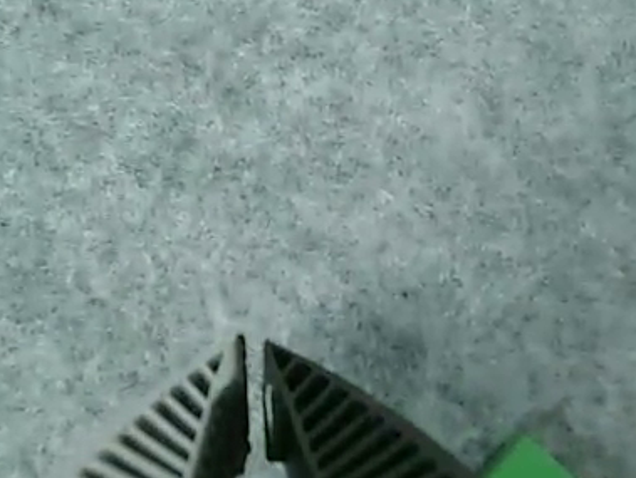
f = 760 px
Find the depth of the point at [410, 398].
Answer:
It's roughly 0.173 metres from the lens.
Find the depth of the point at [52, 195].
Answer:
It's roughly 0.180 metres from the lens.
Find the depth of the point at [609, 420].
Answer:
It's roughly 0.174 metres from the lens.
Find the depth of the point at [571, 247].
Answer:
It's roughly 0.184 metres from the lens.
Find the depth of the point at [202, 410].
Answer:
It's roughly 0.107 metres from the lens.
Find the depth of the point at [150, 364].
Answer:
It's roughly 0.172 metres from the lens.
How far is the point at [267, 19] from the point at [410, 398]?
Answer:
Approximately 0.101 metres.
